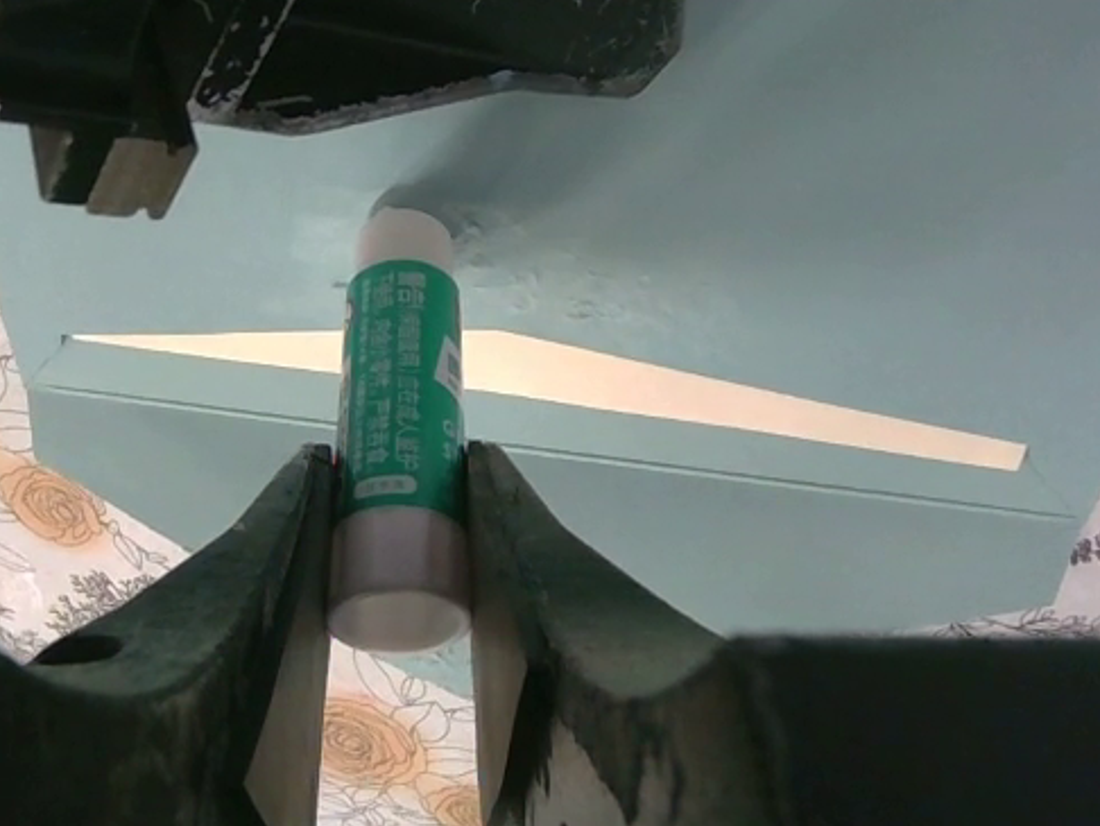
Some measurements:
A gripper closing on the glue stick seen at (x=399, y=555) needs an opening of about 1.8 centimetres.
